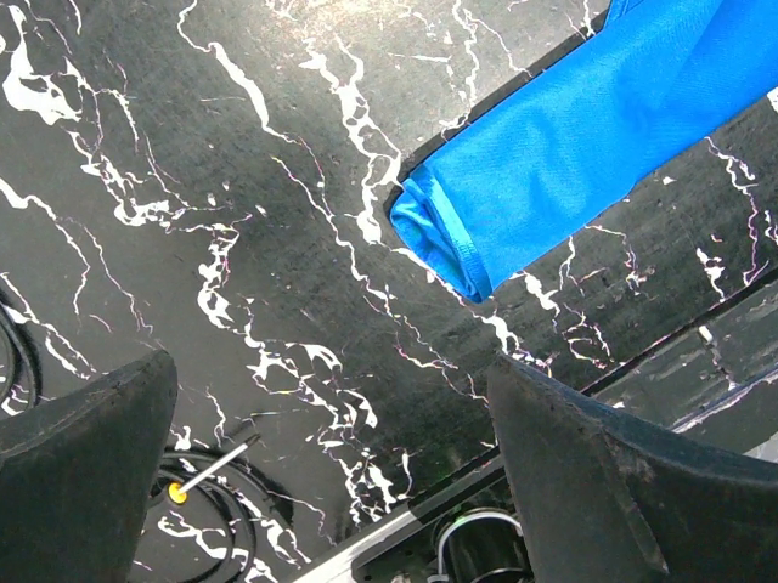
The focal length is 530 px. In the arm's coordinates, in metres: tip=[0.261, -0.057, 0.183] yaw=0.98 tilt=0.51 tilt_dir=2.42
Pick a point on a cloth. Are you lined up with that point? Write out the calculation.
Cloth: at (686, 57)
Spot straight below the gripper: (312, 220)
Gap right in the picture ≈ 0.188 m
Gap up in the picture ≈ 0.089 m
Picture right, in the arm's axes = (cos(yaw), sin(yaw)) = (cos(0.98), sin(0.98)) = (0.557, 0.830)
Picture up, in the arm's axes = (-sin(yaw), cos(yaw)) = (-0.830, 0.557)
Move = gap right × picture right + gap up × picture up = 0.188 × (0.557, 0.830) + 0.089 × (-0.830, 0.557) = (0.031, 0.206) m
Target = tip + move = (0.261, -0.057) + (0.031, 0.206) = (0.292, 0.149) m
Length of the move = √(0.031² + 0.206²) = 0.208 m
Lined up (within 0.02 m)? 0.208 ≥ 0.02, so no
